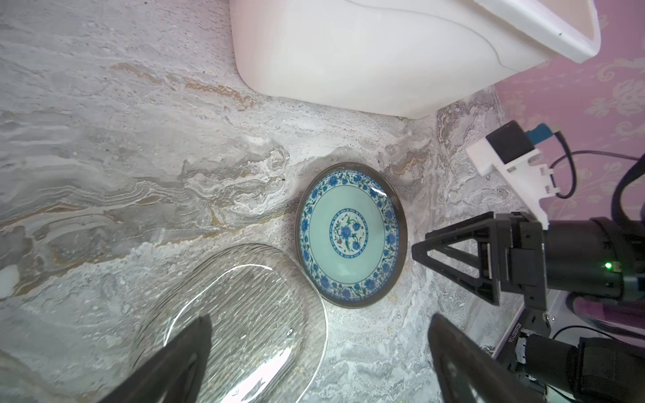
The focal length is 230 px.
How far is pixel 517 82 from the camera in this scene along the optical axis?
0.49 metres

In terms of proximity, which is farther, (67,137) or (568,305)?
(568,305)

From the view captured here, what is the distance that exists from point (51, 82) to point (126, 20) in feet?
0.25

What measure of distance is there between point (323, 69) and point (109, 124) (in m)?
0.18

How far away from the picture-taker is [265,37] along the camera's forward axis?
0.17m

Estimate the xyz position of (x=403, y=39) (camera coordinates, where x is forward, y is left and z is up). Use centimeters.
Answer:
(16.9, -6.3, 11.1)

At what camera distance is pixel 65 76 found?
174 millimetres

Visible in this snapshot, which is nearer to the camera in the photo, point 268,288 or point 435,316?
point 435,316

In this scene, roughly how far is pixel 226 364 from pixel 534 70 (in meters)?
0.71

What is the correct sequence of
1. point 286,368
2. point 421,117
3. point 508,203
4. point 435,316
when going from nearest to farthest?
point 435,316 < point 286,368 < point 421,117 < point 508,203

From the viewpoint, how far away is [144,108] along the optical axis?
19.4cm

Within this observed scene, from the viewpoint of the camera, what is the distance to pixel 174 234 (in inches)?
7.55

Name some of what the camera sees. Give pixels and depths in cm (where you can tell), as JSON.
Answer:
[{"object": "clear glass plate", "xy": [237, 314]}, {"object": "teal patterned plate", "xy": [350, 237], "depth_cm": 27.1}, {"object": "white plastic bin", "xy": [348, 52], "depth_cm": 18.1}]

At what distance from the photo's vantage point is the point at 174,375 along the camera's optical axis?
73 millimetres

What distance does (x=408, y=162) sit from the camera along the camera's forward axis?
331 millimetres

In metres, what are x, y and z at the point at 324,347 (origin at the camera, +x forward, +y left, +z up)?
(0.238, -0.004, -0.147)

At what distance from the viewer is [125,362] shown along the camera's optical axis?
0.17 m

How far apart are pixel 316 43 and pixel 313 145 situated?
10.8 centimetres
